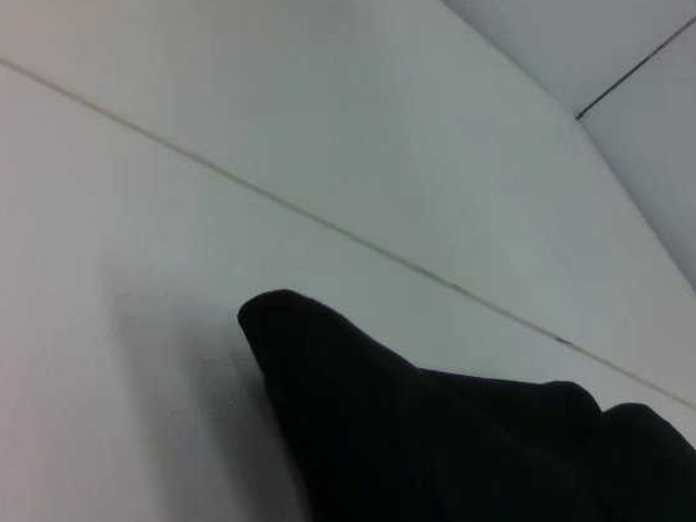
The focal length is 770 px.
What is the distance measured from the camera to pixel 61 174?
24.9 centimetres

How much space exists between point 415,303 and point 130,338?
0.18 meters

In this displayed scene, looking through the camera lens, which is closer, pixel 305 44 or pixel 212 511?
pixel 212 511

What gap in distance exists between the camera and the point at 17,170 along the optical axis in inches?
9.26

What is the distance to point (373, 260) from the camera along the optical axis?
37.8 centimetres

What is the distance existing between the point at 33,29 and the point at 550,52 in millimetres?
892

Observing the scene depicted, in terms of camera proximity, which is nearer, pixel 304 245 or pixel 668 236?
pixel 304 245

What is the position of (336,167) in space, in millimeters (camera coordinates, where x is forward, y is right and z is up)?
(417, -7, 51)

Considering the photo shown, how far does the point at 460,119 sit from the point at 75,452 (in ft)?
1.79

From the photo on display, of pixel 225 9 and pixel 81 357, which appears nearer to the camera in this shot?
pixel 81 357

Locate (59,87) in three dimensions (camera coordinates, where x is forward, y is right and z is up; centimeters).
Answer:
(28.0, -10.5, 6.4)

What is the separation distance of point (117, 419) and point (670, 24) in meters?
1.06

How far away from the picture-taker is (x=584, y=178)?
90.6 centimetres

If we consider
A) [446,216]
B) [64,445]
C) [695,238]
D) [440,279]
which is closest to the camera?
[64,445]

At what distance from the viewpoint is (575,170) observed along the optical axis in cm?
89.7

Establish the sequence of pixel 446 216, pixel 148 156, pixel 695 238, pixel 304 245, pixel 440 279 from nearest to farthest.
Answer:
1. pixel 148 156
2. pixel 304 245
3. pixel 440 279
4. pixel 446 216
5. pixel 695 238

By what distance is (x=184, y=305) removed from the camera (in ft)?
0.83

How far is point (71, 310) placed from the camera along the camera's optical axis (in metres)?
0.21

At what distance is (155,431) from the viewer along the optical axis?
0.21 metres

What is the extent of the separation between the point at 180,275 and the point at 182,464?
73 mm

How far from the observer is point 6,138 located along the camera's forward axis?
24.2 cm

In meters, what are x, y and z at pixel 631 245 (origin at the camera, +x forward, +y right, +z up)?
(0.851, 0.306, 0.017)

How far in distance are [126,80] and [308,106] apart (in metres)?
0.14
